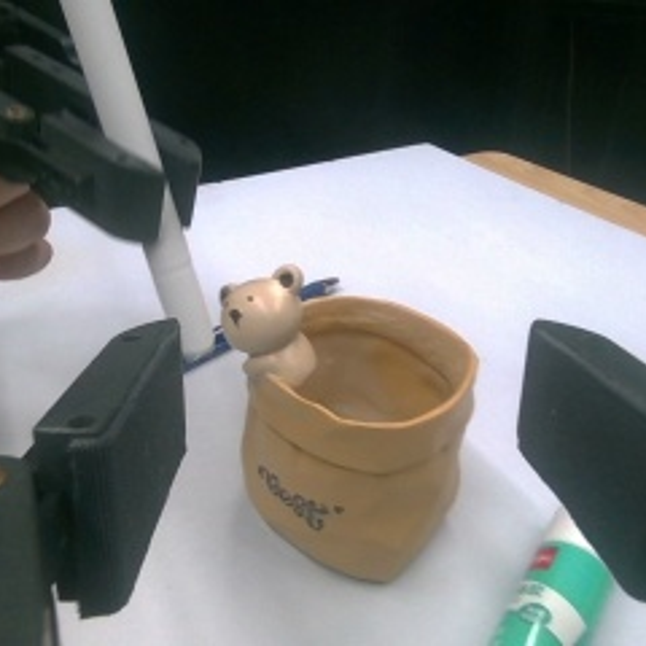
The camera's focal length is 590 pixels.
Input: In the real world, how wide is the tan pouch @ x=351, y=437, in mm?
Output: ~74 millimetres
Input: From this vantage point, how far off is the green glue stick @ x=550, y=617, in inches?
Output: ~6.8 inches
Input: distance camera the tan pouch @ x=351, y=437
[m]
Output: ~0.173 metres
